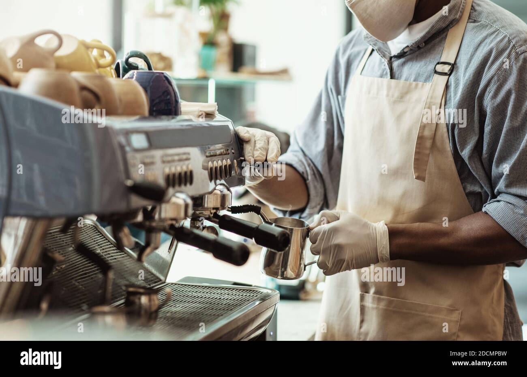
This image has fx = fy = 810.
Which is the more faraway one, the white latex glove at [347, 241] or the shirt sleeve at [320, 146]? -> The shirt sleeve
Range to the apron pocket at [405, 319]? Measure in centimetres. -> 153.1 centimetres
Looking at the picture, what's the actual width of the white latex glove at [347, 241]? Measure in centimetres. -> 10.5 centimetres
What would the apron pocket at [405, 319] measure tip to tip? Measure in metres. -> 0.185 metres
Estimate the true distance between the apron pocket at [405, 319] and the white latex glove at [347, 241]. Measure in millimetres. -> 209 millimetres
